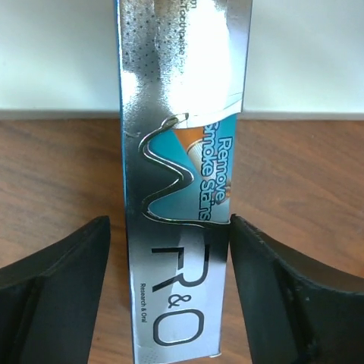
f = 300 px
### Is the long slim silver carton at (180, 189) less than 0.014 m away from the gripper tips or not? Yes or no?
No

